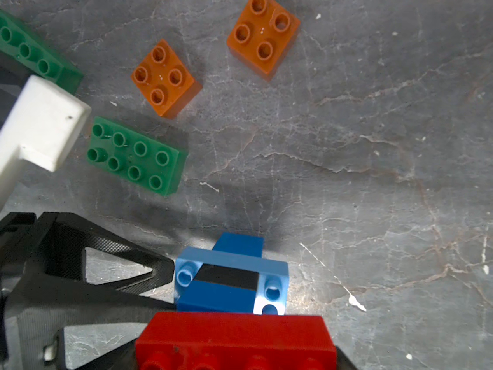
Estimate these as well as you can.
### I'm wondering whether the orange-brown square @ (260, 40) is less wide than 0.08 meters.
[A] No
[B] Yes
B

